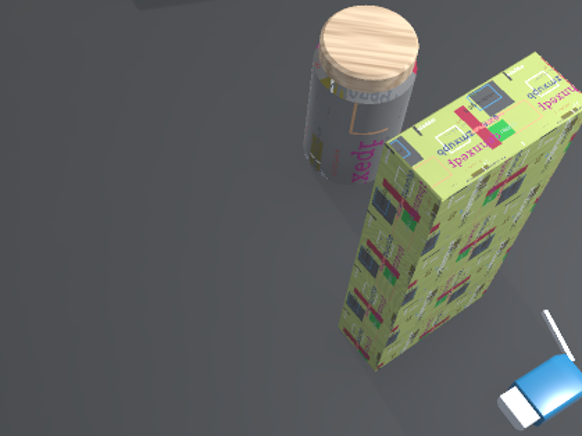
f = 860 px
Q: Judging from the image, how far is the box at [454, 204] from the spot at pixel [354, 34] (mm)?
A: 177
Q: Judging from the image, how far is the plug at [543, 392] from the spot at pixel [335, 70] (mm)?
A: 224
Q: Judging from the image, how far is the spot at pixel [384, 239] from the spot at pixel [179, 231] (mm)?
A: 187
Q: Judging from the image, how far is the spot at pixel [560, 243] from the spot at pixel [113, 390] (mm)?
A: 306
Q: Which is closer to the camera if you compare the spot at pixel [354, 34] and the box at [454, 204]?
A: box at [454, 204]
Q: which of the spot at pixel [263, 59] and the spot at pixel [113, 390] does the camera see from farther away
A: spot at pixel [263, 59]
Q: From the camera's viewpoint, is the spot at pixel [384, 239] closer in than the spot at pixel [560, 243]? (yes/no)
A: yes
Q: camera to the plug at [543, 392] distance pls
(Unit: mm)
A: 499
